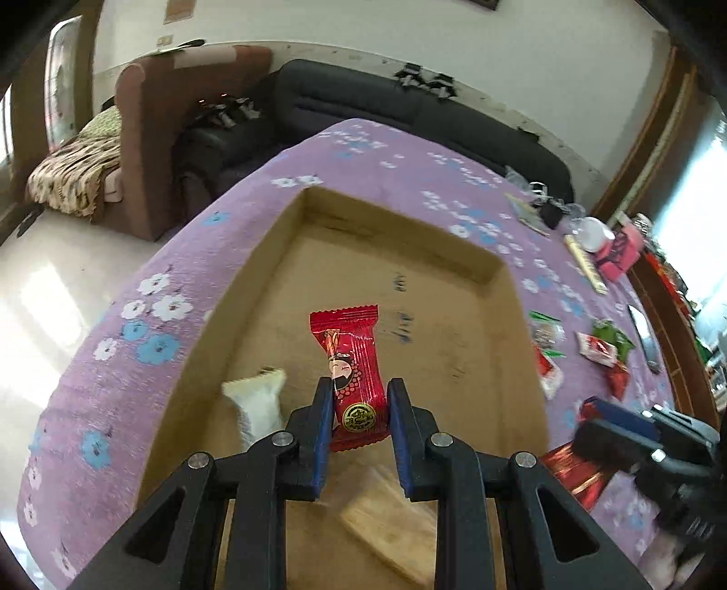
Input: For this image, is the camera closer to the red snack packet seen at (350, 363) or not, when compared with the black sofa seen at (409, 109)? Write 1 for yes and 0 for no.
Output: 1
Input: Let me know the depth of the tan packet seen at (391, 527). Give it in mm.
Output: about 106 mm
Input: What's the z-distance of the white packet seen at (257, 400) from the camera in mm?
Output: about 121 mm
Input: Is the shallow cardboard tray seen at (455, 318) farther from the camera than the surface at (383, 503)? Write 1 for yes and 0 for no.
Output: 1
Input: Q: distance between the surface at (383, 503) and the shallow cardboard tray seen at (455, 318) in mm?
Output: about 156 mm
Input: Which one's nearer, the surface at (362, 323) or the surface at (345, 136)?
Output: the surface at (362, 323)
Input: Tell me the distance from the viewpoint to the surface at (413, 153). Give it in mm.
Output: about 478 mm
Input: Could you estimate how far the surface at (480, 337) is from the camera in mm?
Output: about 219 mm
